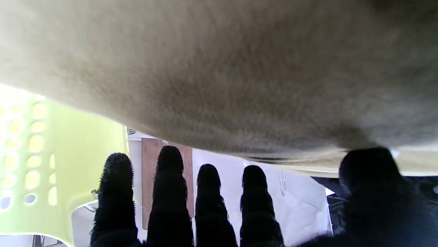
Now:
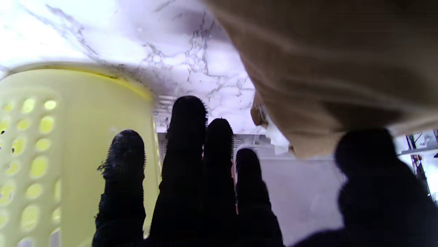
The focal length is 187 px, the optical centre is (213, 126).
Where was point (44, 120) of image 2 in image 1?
[36, 108]
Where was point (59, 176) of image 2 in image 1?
[52, 151]
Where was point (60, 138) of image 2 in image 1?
[51, 122]
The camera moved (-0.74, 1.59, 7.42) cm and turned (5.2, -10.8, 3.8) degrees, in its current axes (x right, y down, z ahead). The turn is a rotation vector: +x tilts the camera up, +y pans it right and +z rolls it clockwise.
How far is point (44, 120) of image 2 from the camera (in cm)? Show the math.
Same point in image 1: (36, 108)
Lens distortion: small
With the camera's turn undone = (36, 108) rotated by (-5.2, 10.8, -3.8) degrees = (93, 135)
Disparity in x = 93 - 44 = 49 px
Pixels from centre = 93 - 213 = -120 px
Depth = (focal length · move right - pixels from centre · move ahead) / disparity = (187 · (-0.74) - (-120) · 7.42) / 49 = (-138.38 - (-890.4)) / 49 = 752.02 / 49 = 15.3 cm
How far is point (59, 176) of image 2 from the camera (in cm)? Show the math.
Same point in image 1: (52, 151)
Lens distortion: small
With the camera's turn undone = (52, 151) rotated by (-5.2, 10.8, -3.8) degrees = (105, 173)
Disparity in x = 105 - 59 = 46 px
Pixels from centre = 105 - 213 = -108 px
Depth = (focal length · move right - pixels from centre · move ahead) / disparity = (187 · (-0.74) - (-108) · 7.42) / 46 = (-138.38 - (-801.36)) / 46 = 662.98 / 46 = 14.4 cm
